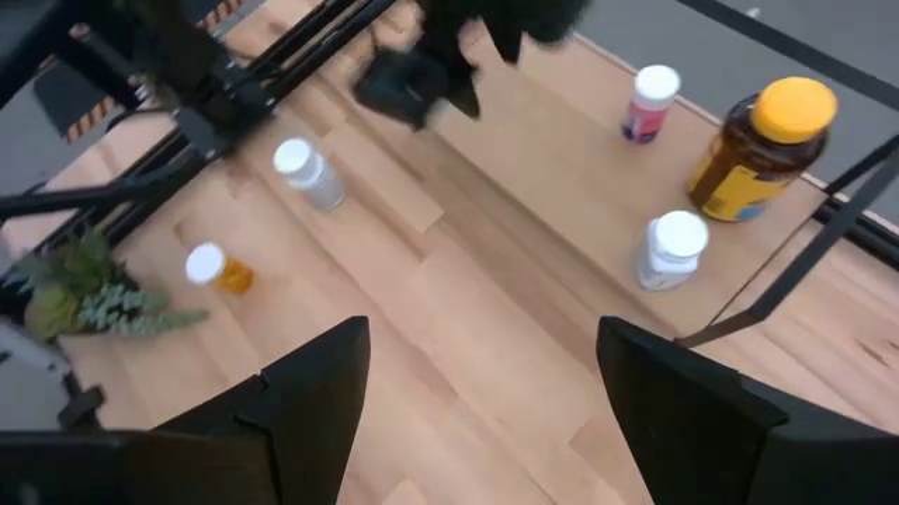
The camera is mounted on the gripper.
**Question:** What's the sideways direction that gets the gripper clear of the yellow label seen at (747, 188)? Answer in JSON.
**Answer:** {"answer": "left"}

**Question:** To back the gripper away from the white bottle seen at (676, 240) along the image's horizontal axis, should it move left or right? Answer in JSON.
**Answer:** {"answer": "left"}

